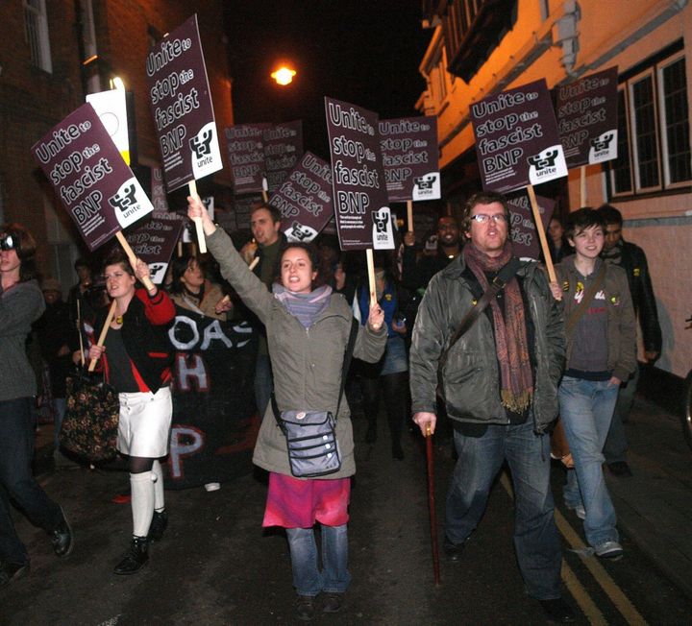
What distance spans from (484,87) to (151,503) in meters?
16.0

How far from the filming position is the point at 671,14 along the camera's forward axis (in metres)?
7.99

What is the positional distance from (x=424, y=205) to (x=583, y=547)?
70.1 ft

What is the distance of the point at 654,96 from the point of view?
8.78 metres

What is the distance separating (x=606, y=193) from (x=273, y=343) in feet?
26.2

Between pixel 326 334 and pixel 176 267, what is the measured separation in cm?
313

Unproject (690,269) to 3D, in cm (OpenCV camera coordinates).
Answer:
(382, -49, 794)

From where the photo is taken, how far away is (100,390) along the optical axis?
5023mm

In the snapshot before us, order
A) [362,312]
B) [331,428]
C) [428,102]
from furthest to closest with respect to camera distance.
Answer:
[428,102], [362,312], [331,428]

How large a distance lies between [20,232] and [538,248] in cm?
482

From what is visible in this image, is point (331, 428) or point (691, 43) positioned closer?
point (331, 428)

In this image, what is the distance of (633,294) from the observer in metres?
6.95

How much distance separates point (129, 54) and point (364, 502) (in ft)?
44.3

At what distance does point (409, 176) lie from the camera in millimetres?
8469

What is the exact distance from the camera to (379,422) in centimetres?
867

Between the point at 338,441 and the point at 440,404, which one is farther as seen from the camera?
the point at 440,404

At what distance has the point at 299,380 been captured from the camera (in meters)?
4.02

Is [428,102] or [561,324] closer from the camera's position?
[561,324]

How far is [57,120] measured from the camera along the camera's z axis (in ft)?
41.5

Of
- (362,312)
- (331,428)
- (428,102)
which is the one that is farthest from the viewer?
(428,102)

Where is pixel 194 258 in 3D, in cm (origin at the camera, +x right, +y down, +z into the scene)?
(-146, -52, 690)

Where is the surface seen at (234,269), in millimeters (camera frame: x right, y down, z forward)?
(-622, -245, 4012)

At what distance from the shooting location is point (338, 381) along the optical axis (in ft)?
13.5
